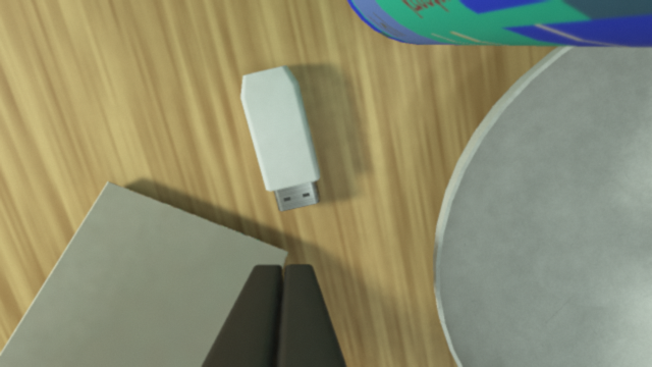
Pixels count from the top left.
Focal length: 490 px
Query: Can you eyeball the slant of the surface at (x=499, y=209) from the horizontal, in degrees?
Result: 26°
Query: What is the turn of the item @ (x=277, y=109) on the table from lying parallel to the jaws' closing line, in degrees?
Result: 78°
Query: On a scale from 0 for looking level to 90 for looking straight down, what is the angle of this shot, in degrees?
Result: 74°
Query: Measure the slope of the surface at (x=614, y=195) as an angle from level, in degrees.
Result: 0°
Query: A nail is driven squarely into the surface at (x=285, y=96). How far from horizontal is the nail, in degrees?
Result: 90°
